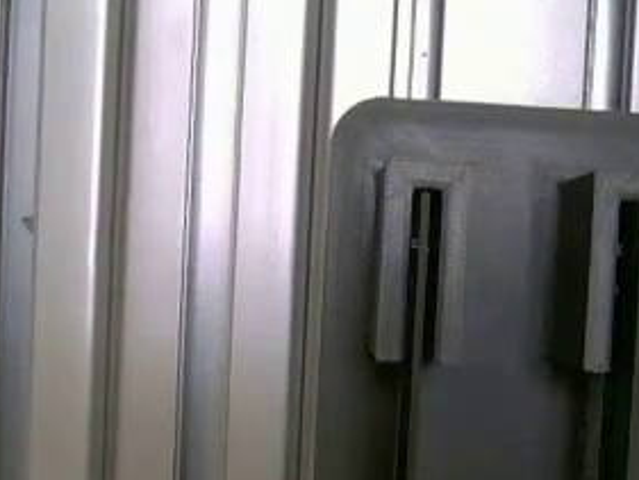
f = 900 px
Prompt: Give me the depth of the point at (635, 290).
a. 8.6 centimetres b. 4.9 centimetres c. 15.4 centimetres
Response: c

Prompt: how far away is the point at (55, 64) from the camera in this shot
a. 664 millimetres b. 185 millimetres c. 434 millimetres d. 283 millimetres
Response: b

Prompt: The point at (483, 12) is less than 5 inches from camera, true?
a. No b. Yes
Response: a

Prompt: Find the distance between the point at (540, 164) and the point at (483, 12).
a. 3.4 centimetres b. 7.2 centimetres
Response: a

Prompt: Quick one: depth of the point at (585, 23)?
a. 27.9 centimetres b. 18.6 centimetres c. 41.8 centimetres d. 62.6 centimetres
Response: b

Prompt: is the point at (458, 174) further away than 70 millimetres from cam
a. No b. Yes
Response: b

